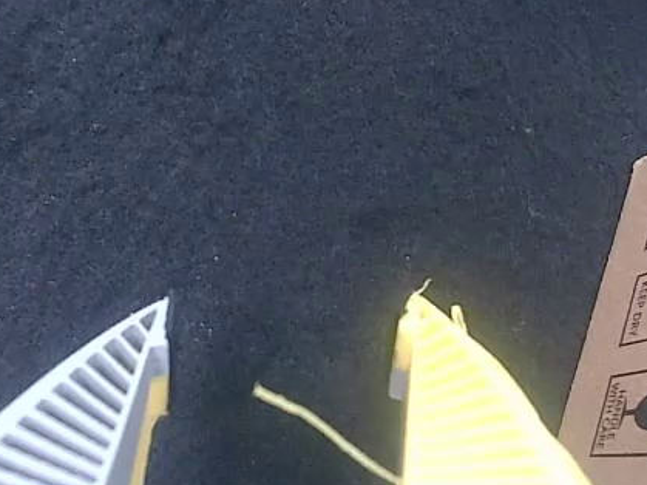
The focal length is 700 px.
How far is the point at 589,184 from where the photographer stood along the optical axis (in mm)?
231

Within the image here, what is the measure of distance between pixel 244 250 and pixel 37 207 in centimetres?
5.4

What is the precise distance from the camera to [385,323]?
193mm

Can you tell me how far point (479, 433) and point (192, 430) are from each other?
86mm

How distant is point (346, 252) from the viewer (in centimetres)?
19.5

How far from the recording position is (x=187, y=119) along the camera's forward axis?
0.190 meters

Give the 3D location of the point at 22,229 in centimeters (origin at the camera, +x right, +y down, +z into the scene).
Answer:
(-7.4, -0.3, 16.7)

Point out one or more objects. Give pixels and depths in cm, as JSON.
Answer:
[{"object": "black cloth", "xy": [90, 47], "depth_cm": 18.7}]

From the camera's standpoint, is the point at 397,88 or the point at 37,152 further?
the point at 397,88

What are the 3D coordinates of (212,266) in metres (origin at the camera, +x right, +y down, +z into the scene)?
(-0.029, 0.006, 0.181)

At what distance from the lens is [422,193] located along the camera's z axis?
0.686 feet

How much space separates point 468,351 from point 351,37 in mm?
126

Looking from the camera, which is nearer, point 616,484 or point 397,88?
point 616,484

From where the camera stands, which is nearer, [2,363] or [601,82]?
[2,363]

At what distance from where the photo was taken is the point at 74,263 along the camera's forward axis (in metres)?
0.169

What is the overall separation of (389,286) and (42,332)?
0.092 meters

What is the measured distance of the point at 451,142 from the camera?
218 mm

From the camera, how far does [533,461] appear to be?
95 mm
